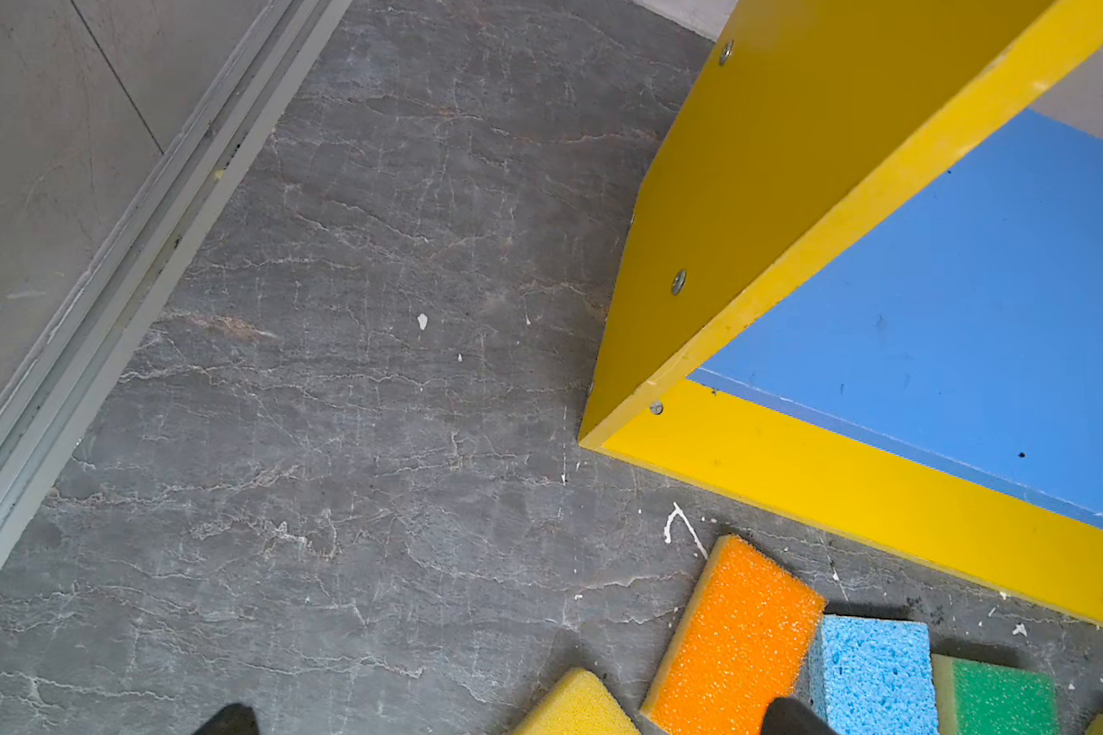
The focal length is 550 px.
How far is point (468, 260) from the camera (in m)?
0.381
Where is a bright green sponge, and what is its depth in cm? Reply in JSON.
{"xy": [994, 702], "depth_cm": 33.8}
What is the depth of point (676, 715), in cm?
30.9
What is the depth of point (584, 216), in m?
0.403
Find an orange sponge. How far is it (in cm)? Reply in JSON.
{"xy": [750, 623], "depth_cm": 32.8}
